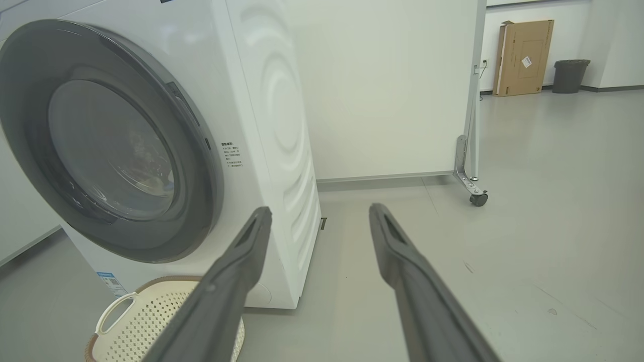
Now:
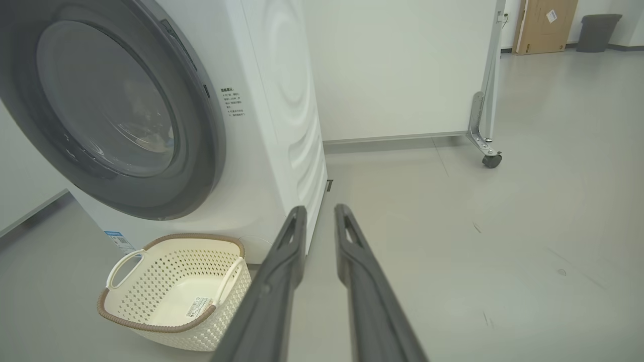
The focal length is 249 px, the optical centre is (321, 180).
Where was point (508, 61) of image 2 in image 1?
[489, 102]
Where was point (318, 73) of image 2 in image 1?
[311, 118]
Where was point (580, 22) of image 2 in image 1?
[553, 67]
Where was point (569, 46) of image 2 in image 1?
[545, 88]
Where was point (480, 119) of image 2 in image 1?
[465, 159]
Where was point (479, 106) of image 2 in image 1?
[463, 148]
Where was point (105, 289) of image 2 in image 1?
[94, 335]
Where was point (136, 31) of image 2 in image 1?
[147, 93]
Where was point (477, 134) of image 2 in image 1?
[463, 174]
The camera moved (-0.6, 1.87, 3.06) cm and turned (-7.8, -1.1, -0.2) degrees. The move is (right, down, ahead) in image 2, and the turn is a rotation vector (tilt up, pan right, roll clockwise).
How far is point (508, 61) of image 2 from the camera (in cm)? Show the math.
In image 1: (489, 102)
Lens distortion: small
Corrected for the turn = (489, 102) rotated by (7.8, 1.1, 0.2) degrees = (506, 62)
Parallax in x = 506 - 508 = -2 px, too small to triangulate
Estimated depth ≈ 214.8 cm
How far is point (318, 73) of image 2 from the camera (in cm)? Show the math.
In image 1: (311, 118)
Lens distortion: small
Corrected for the turn = (311, 118) rotated by (7.8, 1.1, 0.2) degrees = (316, 81)
Parallax in y = 81 - 73 = 8 px, too small to triangulate
Estimated depth ≈ 95.6 cm
